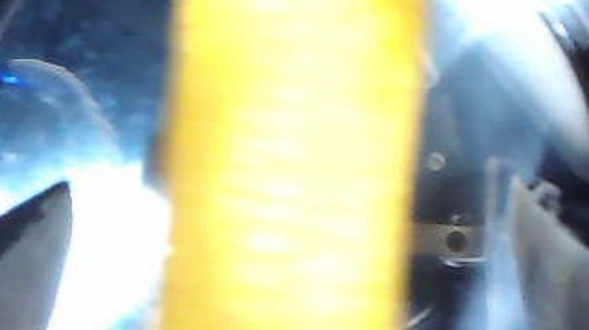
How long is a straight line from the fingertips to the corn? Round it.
0.04 m.
